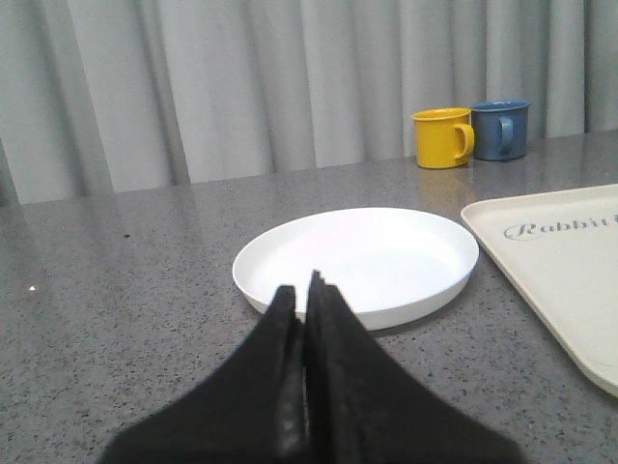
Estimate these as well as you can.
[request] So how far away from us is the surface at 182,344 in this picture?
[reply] 12.1 in, roughly.
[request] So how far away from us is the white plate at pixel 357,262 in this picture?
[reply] 15.3 in, roughly.
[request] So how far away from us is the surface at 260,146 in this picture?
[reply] 27.7 in, roughly.
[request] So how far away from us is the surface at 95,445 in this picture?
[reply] 9.1 in, roughly.
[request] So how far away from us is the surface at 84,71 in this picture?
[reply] 26.0 in, roughly.
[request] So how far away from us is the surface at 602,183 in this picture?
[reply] 19.2 in, roughly.
